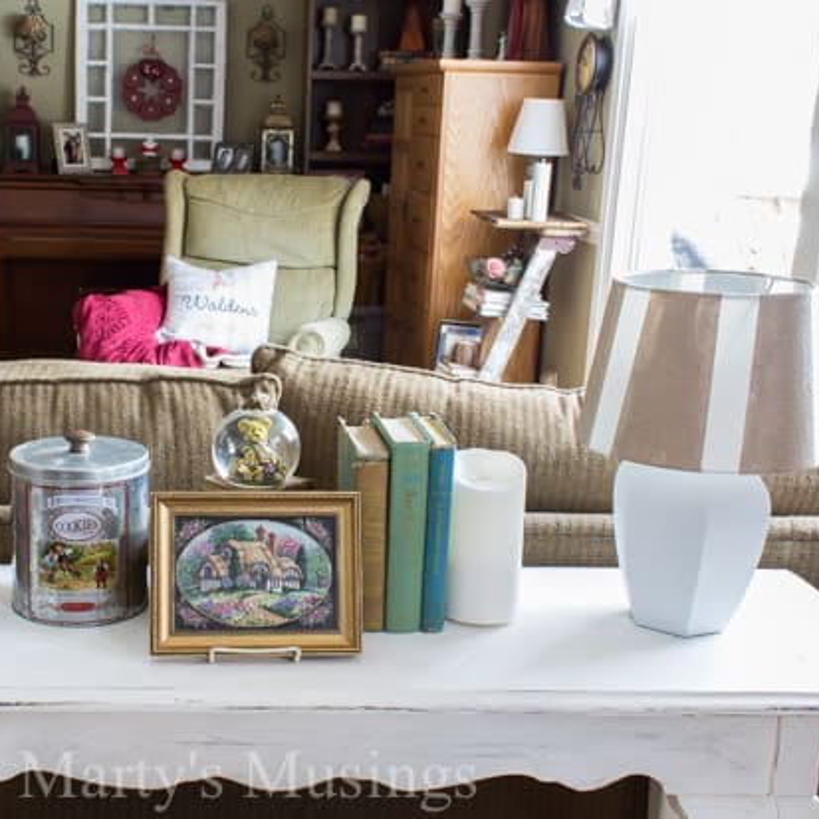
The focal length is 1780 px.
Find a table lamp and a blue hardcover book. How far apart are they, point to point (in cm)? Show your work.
Table lamp: pixel (699, 429), depth ≈ 172.9 cm
Blue hardcover book: pixel (437, 518), depth ≈ 180.7 cm
Offset in the image plane ≈ 26.3 cm
Depth offset = 180.7 - 172.9 = 7.8 cm
Distance = √(offset in the image plane² + depth offset²) = √(26.3² + 7.8²) = 27.4 cm
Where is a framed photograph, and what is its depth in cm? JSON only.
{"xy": [254, 572], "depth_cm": 176.6}
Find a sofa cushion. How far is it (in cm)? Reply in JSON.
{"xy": [459, 407], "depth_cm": 207.8}
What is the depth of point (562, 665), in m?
1.760
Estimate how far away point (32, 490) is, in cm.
178.2
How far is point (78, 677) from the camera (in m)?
1.701
